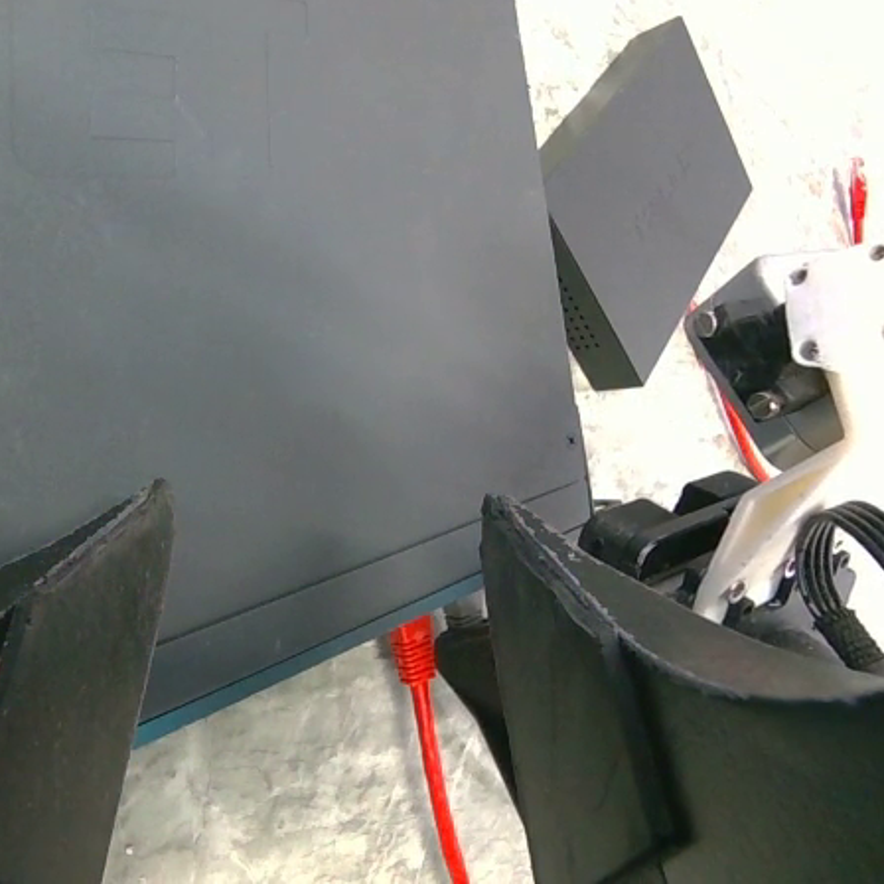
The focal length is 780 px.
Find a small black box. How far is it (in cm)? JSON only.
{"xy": [646, 182], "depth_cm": 34.0}
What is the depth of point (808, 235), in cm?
50.9
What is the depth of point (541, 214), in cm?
26.2
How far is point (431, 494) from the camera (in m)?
0.224
